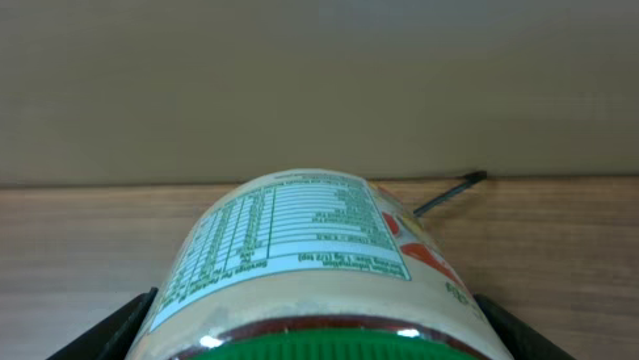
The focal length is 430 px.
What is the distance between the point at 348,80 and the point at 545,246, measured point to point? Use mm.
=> Approx. 192 millimeters.
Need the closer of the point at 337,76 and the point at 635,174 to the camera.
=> The point at 337,76.
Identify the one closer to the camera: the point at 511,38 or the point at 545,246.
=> The point at 511,38.
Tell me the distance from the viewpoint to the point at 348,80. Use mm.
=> Approx. 261 millimeters.
